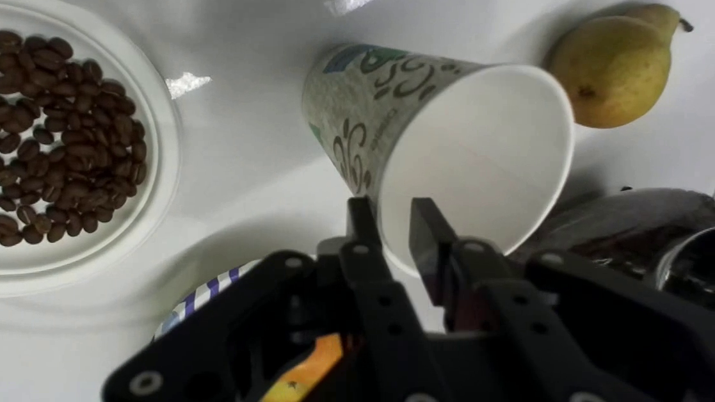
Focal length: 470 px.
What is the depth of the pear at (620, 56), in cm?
27.0
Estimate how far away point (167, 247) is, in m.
0.270
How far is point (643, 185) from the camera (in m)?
0.401
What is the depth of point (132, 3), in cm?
20.9
